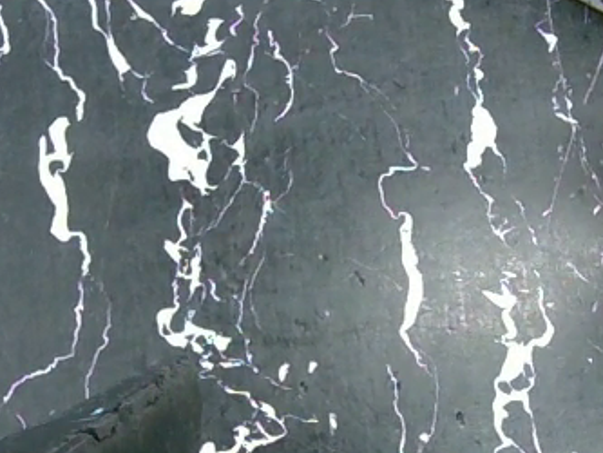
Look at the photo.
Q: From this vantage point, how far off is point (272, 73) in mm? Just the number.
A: 346
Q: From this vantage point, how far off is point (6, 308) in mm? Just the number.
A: 340
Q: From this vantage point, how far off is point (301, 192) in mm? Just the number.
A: 334
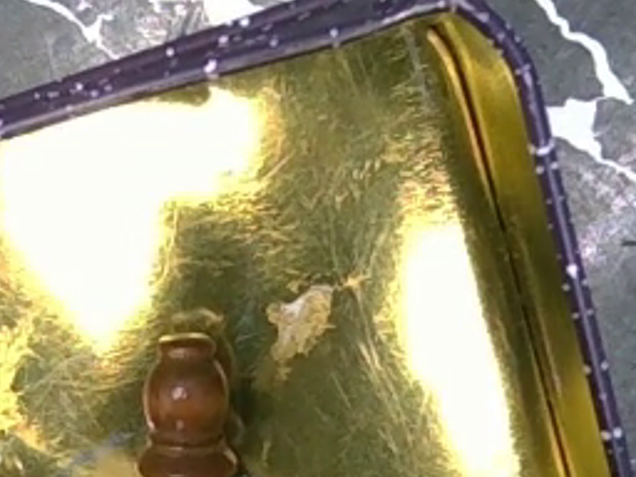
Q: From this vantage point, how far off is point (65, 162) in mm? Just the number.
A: 157
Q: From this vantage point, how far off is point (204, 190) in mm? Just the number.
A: 158
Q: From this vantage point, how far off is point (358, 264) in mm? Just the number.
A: 160
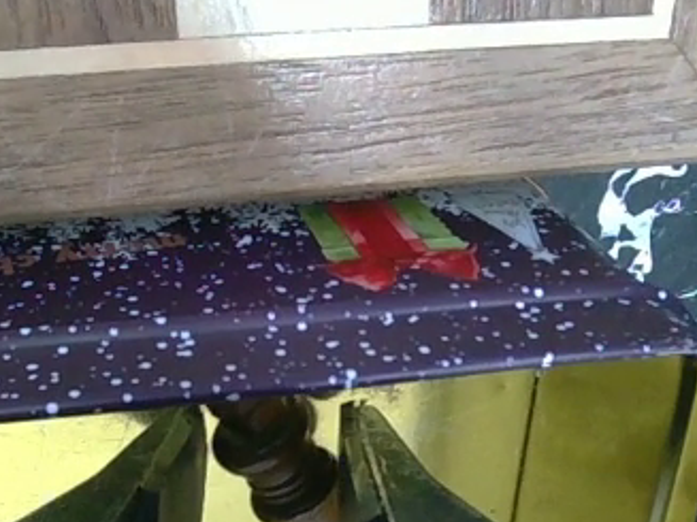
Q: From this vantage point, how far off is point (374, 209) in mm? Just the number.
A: 131
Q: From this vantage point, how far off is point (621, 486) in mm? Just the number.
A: 139
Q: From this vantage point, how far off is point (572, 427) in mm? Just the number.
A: 155
